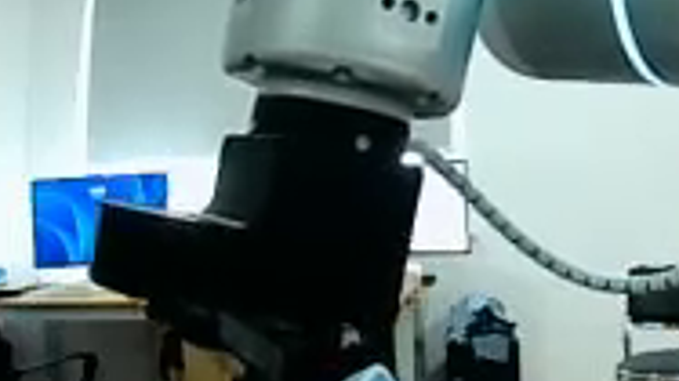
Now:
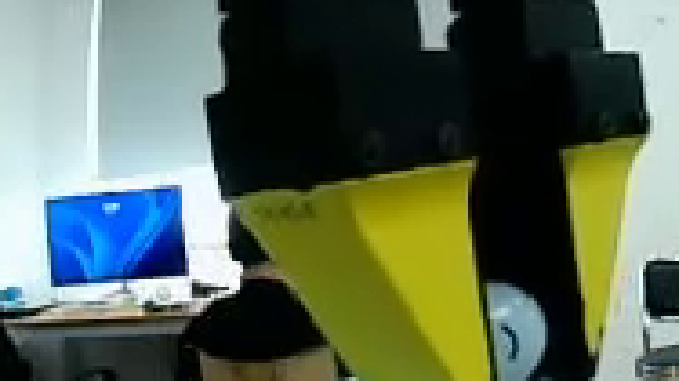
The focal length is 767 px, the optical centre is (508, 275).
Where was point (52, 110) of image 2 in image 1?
[43, 91]
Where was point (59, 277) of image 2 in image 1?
[43, 259]
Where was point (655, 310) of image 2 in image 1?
[636, 316]
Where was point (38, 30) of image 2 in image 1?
[32, 10]
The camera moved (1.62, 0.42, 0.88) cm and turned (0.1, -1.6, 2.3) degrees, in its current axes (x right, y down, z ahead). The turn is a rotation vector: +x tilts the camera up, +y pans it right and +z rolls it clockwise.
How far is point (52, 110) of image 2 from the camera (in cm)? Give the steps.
Match in image 1: (43, 91)
Lens distortion: too large to triangulate
Estimated depth ~ 281.4 cm
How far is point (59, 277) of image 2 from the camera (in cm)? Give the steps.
Match in image 1: (43, 259)
Lens distortion: too large to triangulate
Estimated depth ~ 262.4 cm
